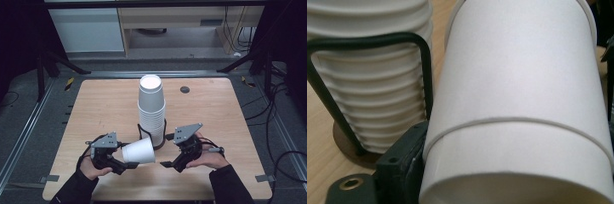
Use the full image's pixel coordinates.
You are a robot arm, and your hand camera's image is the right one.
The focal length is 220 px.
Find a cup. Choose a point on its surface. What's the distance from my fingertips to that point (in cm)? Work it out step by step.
Where the fingertips would meet: pixel (510, 135), depth ≈ 11.4 cm
Cup: pixel (515, 101), depth ≈ 5.9 cm
Ahead = object depth - fingertip depth = 5.9 - 11.4 = -5.5 cm
Right of the fingertips ≈ -0.3 cm
Down from the fingertips ≈ -1.3 cm
Distance = √(ahead² + right² + down²) = √((-5.5)² + (-0.3)² + (-1.3)²) = 5.7 cm
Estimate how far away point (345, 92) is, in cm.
14.2
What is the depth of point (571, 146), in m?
0.057
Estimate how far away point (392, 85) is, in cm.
14.9
